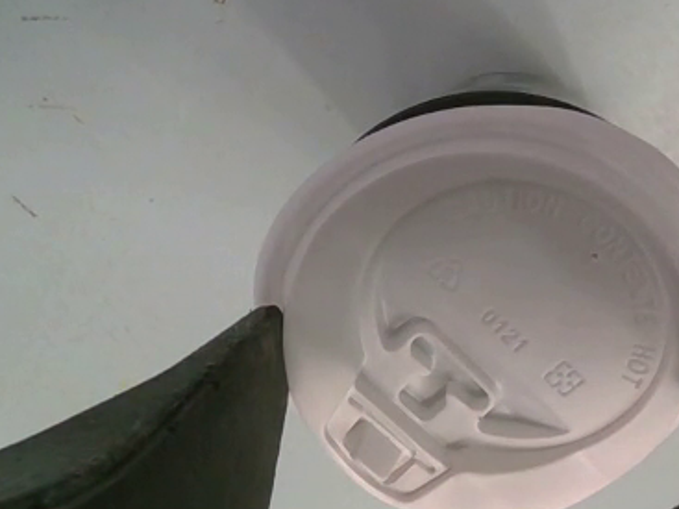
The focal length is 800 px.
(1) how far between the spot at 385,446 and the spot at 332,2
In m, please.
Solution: 0.147m
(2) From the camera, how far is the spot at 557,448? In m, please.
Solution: 0.150m
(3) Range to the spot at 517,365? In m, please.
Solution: 0.147m
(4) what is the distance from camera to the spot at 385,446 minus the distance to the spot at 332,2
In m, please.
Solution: -0.091m
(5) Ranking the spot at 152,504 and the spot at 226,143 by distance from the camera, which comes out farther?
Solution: the spot at 226,143
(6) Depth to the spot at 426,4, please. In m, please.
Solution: 0.242m
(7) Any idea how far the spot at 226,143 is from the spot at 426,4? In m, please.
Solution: 0.081m
